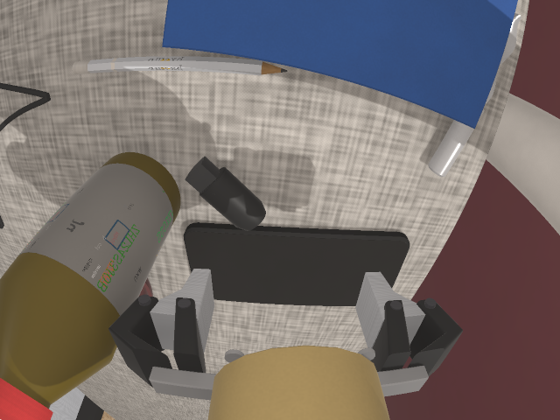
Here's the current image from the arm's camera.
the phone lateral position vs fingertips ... right by 0.7 cm
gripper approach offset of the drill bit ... 3.6 cm
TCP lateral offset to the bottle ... left by 7.5 cm
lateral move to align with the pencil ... left by 5.2 cm
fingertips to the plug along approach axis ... 4.3 cm
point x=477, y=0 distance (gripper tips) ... 14.9 cm
